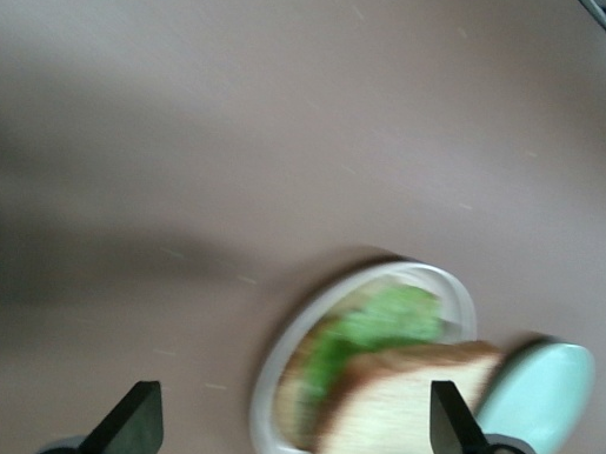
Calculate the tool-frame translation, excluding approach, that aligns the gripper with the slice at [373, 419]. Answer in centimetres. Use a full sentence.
To line the gripper up with the slice at [373, 419] in its own frame, it should move 4.1 centimetres to the right and 8.2 centimetres down.
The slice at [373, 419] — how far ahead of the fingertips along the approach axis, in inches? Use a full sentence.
Projected onto the approach axis, the distance from the fingertips to the slice at [373, 419] comes to 5.1 inches.
